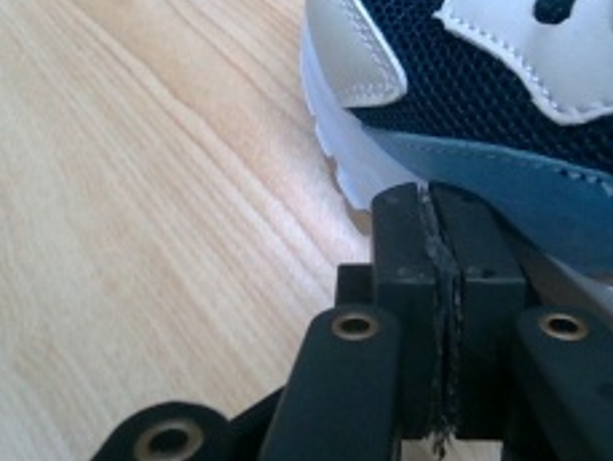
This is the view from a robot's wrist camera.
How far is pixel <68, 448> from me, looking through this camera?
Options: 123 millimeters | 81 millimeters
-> 123 millimeters
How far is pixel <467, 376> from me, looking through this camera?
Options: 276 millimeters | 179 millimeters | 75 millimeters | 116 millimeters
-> 75 millimeters
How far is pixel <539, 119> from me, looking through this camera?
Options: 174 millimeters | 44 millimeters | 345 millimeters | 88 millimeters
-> 88 millimeters
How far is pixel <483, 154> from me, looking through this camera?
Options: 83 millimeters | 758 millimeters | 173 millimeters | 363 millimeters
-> 83 millimeters
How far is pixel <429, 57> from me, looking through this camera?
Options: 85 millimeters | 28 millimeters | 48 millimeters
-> 85 millimeters
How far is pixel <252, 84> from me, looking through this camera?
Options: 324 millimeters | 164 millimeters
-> 164 millimeters
